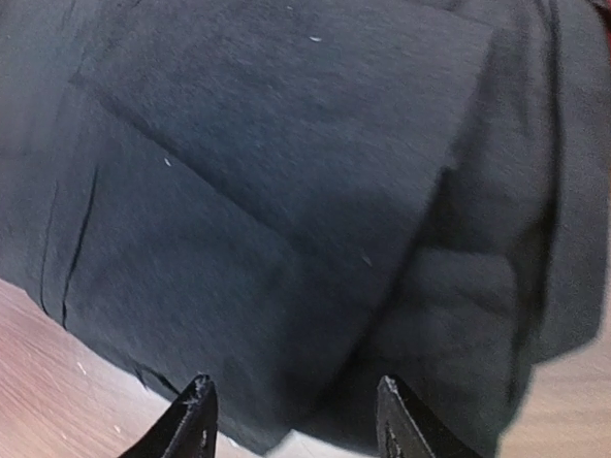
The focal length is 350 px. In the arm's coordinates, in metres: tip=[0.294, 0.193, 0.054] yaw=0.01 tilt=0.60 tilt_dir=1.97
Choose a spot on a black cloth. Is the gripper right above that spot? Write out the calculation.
Black cloth: at (298, 182)
Spot straight below the gripper: (313, 371)
Gap right in the image ≈ -0.003 m
Gap up in the image ≈ 0.066 m
Image right, in the arm's axes = (cos(yaw), sin(yaw)) = (cos(0.01), sin(0.01)) = (1.000, 0.010)
Image up, in the arm's axes = (-sin(yaw), cos(yaw)) = (-0.010, 1.000)
Move = gap right × image right + gap up × image up = -0.003 × (1.000, 0.010) + 0.066 × (-0.010, 1.000) = (-0.004, 0.066) m
New position = tip + move = (0.294, 0.193) + (-0.004, 0.066) = (0.290, 0.259) m
Length of the move = √((-0.004)² + 0.066²) = 0.066 m
Lined up (within 0.02 m)? 0.066 ≥ 0.02, so no
